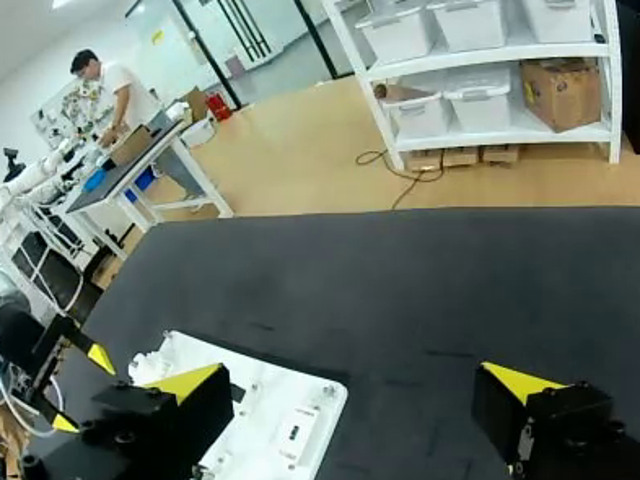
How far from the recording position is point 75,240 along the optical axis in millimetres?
2900

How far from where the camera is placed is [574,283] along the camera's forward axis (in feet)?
0.789

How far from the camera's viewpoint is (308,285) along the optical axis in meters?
0.405

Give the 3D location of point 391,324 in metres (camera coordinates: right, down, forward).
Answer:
(0.067, 0.080, 0.314)

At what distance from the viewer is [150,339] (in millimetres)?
484

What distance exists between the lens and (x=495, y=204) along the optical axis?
4.056 ft

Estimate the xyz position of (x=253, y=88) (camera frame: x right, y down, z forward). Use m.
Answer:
(-0.764, -1.638, 3.460)

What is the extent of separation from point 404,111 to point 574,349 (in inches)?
55.90

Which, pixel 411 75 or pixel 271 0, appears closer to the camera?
pixel 411 75

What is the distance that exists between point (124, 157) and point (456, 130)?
1.802 meters

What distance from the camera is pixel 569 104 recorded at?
1037 mm

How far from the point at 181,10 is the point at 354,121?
2394mm

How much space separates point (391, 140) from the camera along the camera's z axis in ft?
5.147

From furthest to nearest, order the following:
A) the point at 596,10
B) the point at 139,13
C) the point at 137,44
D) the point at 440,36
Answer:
the point at 137,44 > the point at 139,13 > the point at 440,36 > the point at 596,10

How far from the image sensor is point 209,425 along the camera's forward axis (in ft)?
0.296

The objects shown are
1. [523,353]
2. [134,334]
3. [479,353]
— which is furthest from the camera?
[134,334]

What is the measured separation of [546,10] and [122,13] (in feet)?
13.866

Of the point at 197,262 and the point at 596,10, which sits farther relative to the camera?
the point at 596,10

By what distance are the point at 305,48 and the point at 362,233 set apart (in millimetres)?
3108

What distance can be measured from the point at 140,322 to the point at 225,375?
51.8 centimetres

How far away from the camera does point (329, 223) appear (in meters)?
0.470

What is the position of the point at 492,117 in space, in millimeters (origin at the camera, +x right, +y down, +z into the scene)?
(722, -536, 1280)

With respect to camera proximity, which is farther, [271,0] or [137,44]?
[137,44]
